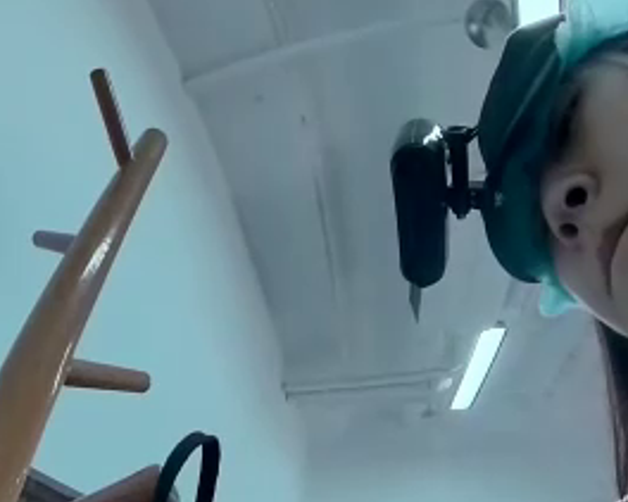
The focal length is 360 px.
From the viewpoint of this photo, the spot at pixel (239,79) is 168.1 cm away.
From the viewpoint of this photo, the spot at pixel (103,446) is 58.5 cm away.
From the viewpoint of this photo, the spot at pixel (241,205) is 206.8 cm away.
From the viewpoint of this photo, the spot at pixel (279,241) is 224.3 cm away.
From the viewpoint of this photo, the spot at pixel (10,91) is 52.6 cm away.
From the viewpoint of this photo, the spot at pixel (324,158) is 198.8 cm away.
